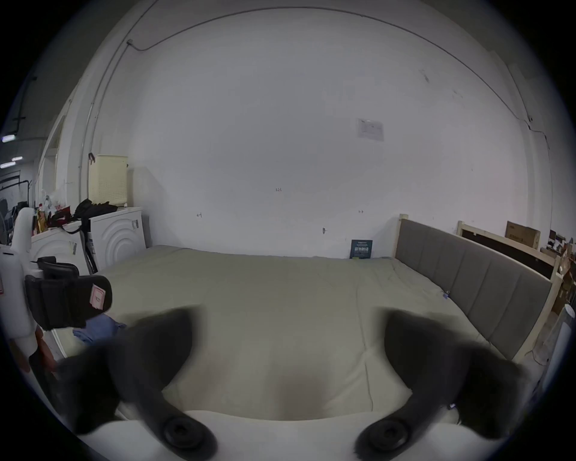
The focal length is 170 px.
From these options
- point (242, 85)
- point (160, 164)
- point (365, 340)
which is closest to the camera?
point (365, 340)

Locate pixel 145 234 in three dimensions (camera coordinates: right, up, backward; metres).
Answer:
(-1.459, -0.041, -1.339)

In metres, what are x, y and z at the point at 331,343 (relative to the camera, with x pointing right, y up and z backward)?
(0.137, -0.352, -0.446)

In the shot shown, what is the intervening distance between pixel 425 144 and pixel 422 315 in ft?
4.400

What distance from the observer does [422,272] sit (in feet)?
2.510

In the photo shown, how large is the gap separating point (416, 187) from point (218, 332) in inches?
61.97

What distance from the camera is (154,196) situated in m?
1.252

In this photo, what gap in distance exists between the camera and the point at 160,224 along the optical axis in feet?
4.272

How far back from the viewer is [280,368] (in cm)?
35.8

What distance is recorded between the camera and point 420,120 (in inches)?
37.79

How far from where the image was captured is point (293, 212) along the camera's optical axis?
3.985 feet

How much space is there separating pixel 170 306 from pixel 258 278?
1.488ft

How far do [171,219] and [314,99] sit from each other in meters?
1.542

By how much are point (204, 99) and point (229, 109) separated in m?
0.308

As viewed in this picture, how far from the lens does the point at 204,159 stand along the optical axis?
1.166m

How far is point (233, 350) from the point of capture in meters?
0.405

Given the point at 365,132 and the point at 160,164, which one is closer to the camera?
the point at 365,132

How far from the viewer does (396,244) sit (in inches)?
44.85

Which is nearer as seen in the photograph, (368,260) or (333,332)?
(333,332)

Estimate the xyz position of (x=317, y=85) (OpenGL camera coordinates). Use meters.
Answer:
(0.224, 1.118, -0.983)

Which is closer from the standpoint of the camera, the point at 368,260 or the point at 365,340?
the point at 365,340

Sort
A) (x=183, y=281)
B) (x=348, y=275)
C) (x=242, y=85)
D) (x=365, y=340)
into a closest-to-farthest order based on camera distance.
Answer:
(x=365, y=340) < (x=183, y=281) < (x=348, y=275) < (x=242, y=85)

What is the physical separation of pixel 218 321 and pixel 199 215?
0.984 metres
